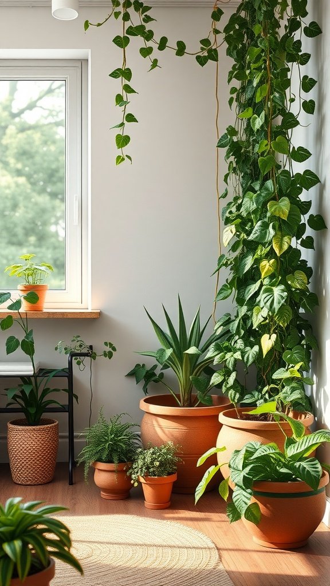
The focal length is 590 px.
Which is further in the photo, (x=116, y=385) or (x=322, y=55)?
(x=116, y=385)

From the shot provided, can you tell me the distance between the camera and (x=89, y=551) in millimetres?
2076

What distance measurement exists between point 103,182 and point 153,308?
745 mm

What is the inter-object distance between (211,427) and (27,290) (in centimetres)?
121

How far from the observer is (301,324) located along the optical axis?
2.53 m

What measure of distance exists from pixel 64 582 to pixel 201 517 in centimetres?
74

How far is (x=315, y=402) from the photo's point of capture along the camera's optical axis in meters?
2.58

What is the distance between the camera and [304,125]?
274cm

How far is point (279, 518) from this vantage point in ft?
6.63

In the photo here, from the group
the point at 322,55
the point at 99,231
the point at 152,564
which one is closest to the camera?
the point at 152,564

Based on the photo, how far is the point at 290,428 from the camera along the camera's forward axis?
230 centimetres

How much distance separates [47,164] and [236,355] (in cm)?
169

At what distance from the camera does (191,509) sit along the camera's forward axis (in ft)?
8.32

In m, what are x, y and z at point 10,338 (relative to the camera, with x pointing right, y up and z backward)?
(-0.78, -0.23, -2.96)

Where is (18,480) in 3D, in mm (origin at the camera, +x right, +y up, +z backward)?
(-722, -926, -2904)

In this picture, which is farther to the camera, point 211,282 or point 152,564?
point 211,282

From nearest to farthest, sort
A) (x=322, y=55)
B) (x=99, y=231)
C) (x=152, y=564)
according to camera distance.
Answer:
(x=152, y=564), (x=322, y=55), (x=99, y=231)

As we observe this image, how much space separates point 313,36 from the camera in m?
2.45

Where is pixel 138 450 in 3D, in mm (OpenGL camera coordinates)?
(-120, -706, -2645)

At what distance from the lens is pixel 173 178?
325 centimetres

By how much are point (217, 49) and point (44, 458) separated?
2347mm

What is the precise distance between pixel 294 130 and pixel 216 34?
0.65m

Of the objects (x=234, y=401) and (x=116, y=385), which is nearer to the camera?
(x=234, y=401)
